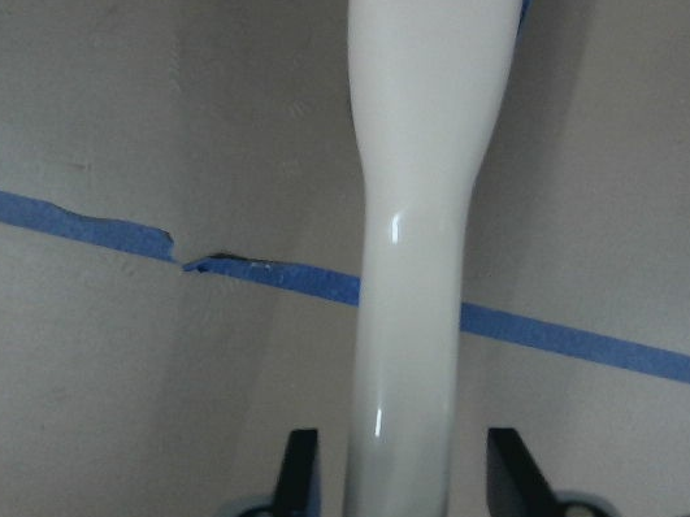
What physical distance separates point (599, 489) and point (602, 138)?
12.6 centimetres

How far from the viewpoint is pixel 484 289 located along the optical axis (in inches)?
7.75

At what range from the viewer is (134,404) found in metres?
0.207

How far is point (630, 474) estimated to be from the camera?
0.215 metres

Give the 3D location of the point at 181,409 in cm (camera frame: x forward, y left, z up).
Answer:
(20.7, 5.6, -5.1)

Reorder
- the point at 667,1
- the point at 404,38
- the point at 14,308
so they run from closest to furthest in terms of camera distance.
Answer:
1. the point at 404,38
2. the point at 667,1
3. the point at 14,308

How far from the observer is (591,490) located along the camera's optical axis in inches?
8.53

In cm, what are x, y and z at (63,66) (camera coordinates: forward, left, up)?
(17.8, 8.3, 5.7)

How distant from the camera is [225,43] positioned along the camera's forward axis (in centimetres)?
17.7

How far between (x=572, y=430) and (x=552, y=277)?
0.189 ft

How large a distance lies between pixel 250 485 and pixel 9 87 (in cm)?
15.1

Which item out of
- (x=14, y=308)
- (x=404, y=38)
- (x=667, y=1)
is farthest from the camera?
(x=14, y=308)

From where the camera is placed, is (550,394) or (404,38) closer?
(404,38)

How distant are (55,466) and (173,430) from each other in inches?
1.72

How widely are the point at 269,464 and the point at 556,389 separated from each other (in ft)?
0.338

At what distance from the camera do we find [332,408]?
0.208 m

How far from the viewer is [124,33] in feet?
0.577

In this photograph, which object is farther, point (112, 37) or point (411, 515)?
point (112, 37)

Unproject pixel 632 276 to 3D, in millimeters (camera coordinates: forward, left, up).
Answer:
(196, -95, -6)

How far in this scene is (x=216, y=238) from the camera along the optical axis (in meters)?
0.192

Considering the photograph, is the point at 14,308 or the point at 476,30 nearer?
the point at 476,30

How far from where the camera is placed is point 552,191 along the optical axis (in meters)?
0.189

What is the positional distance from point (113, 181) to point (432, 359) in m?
0.116
